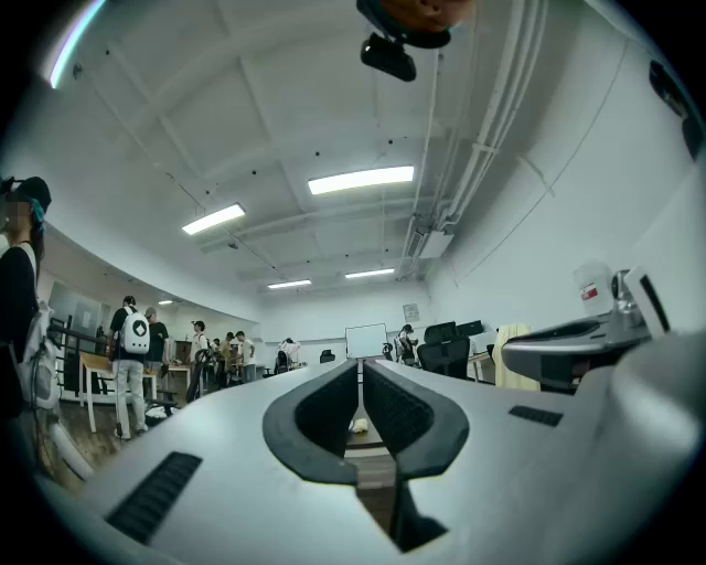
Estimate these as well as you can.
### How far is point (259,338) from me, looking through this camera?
Point (259,338) sits about 4.656 metres away.

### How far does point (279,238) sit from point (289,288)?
I'd say 2.106 metres.

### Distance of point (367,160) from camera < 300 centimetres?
yes

